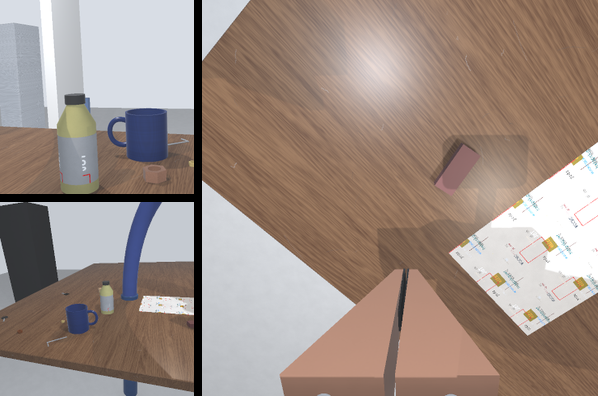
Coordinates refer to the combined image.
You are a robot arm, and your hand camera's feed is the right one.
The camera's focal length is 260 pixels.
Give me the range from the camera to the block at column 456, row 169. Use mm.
319
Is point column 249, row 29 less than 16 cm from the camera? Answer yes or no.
No.
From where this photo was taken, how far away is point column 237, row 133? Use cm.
33.3
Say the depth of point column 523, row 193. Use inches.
13.4
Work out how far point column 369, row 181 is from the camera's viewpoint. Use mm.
345
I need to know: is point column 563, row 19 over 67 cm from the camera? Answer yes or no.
No.
